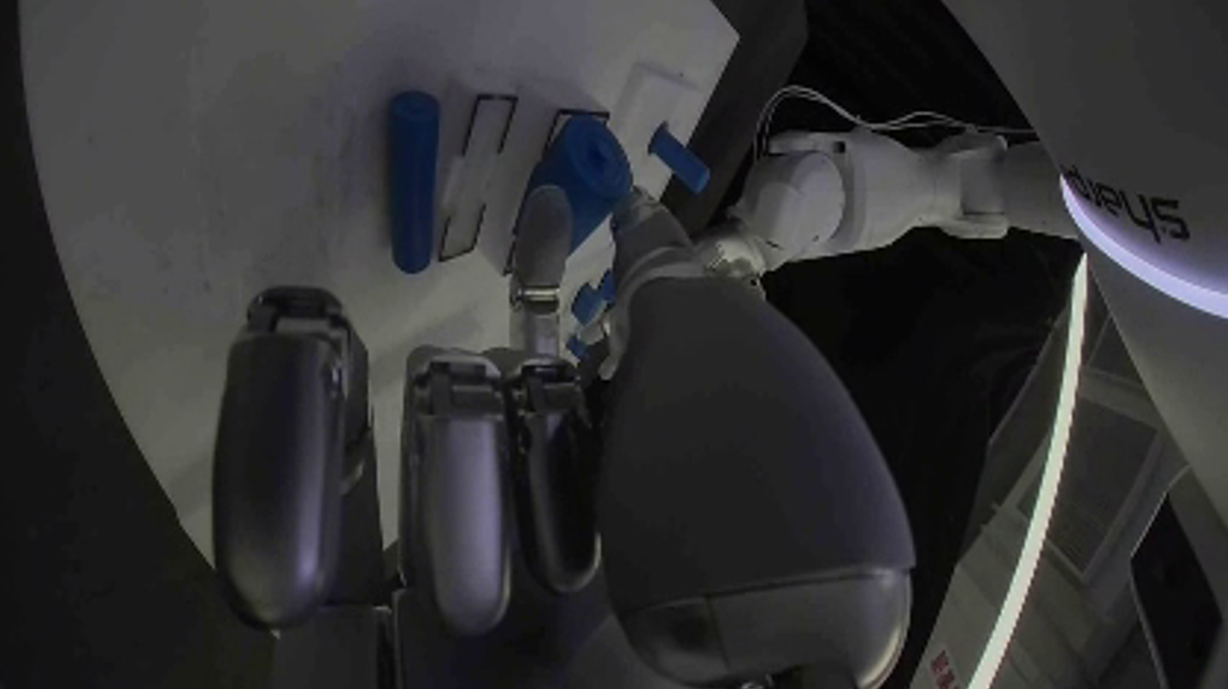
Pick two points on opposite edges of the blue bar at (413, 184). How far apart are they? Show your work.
True span ≈ 5.1 cm
Endpoints: (413, 89), (413, 272)
Span in the image = 272 − 89 = 183 px
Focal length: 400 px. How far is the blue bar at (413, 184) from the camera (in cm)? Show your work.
Distance = focal length × true span ÷ span in the image = 400 × 5.1 ÷ 183 = 11.1 cm
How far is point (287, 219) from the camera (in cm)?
9.0
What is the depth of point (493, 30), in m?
0.115
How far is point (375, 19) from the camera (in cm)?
8.2
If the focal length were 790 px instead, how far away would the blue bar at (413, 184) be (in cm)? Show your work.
Distance = focal length × true span ÷ span in the image = 790 × 5.1 ÷ 183 = 22.0 cm
